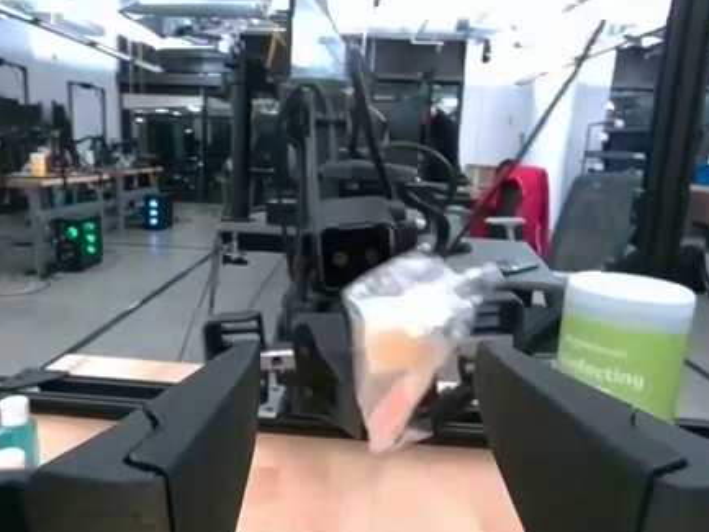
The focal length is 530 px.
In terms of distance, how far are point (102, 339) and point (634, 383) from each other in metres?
3.23

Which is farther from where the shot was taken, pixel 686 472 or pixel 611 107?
pixel 611 107

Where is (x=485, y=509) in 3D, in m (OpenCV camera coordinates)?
(0.123, 0.231, 0.509)

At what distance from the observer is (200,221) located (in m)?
6.34

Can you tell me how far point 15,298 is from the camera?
385.8 centimetres

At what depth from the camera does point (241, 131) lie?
4.195 ft

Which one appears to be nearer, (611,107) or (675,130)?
(675,130)

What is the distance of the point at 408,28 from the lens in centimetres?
560.4

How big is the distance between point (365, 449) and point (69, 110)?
20.113 ft

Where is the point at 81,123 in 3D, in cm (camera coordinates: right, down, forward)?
(-302.2, -157.3, 563.0)

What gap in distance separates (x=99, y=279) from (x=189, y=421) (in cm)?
497.9

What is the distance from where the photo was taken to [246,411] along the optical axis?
0.09 meters

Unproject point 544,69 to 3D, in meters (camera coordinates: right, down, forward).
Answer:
(2.000, -2.084, 5.758)

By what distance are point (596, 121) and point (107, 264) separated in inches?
203.19

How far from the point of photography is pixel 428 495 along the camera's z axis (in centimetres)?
52.5

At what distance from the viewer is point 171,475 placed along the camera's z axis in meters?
0.06

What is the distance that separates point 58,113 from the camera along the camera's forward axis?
17.193ft

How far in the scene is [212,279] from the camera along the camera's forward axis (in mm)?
1360

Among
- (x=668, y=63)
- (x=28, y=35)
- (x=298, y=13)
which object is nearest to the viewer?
(x=668, y=63)

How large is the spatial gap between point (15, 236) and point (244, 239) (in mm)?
4542

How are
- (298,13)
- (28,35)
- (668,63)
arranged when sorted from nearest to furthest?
(668,63) → (298,13) → (28,35)

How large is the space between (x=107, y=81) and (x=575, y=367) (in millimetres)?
6501

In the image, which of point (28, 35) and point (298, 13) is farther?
point (28, 35)
